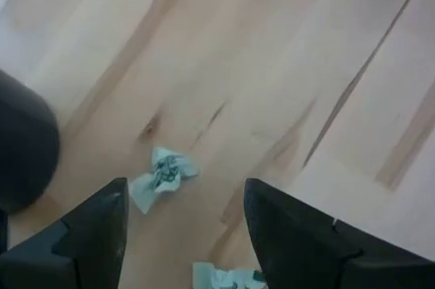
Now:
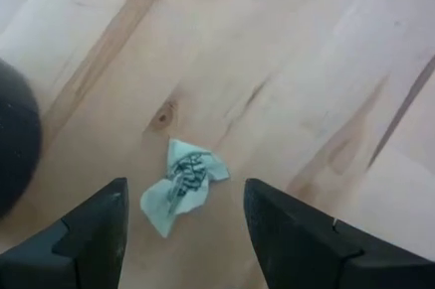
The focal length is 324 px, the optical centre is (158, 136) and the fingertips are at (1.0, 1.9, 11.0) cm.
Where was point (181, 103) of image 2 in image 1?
[163, 120]
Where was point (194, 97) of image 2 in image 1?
[172, 115]
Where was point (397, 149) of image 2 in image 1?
[326, 151]
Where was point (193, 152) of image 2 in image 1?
[169, 155]
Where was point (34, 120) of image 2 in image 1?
[55, 134]
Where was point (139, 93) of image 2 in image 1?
[132, 113]
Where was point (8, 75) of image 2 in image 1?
[38, 101]
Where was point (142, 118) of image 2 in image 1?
[135, 130]
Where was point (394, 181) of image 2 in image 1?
[324, 175]
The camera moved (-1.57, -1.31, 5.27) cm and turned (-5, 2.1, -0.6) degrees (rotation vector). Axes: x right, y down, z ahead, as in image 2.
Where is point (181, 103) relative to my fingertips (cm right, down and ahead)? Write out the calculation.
Same point in image 1: (163, 120)
Lens distortion: small
With the camera's turn undone = (163, 120) rotated by (5, -2.1, 0.6) degrees = (151, 91)
Disparity in x = 151 - 181 = -30 px
Pixels from centre = 151 - 158 = -7 px
Depth = (focal length * move right - pixels from centre * move ahead) / disparity = (324 * (-1.57) - (-7) * 5.27) / (-30) = (-508.68 - (-36.89)) / (-30) = -471.79 / (-30) = 15.7 cm
Right of the camera = (x - centre x) * depth / focal length = (181 - 158) * 15.7 / 324 = 1.1 cm
Down from the camera = (y - centre y) * depth / focal length = (103 - 136) * 15.7 / 324 = -1.6 cm
Offset = (right, down, depth) - fingertips = (1.1, -1.6, 15.7) - (1.0, 1.9, 11.0) = (0.1, -3.5, 4.7) cm
Is that point where the fingertips would close? no
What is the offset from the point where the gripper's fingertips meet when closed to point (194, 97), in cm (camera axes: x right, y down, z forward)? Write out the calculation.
Same point in image 1: (172, 115)
Lens distortion: small
With the camera's turn undone = (172, 115) rotated by (5, -2.1, 0.6) degrees = (161, 86)
Disparity in x = 161 - 194 = -33 px
Pixels from centre = 161 - 158 = 3 px
Depth = (focal length * move right - pixels from centre * move ahead) / disparity = (324 * (-1.57) - 3 * 5.27) / (-33) = (-508.68 - 15.81) / (-33) = -524.49 / (-33) = 15.9 cm
Right of the camera = (x - centre x) * depth / focal length = (194 - 158) * 15.9 / 324 = 1.8 cm
Down from the camera = (y - centre y) * depth / focal length = (97 - 136) * 15.9 / 324 = -1.9 cm
Offset = (right, down, depth) - fingertips = (1.8, -1.9, 15.9) - (1.0, 1.9, 11.0) = (0.8, -3.8, 4.9) cm
Is that point where the fingertips would close? no
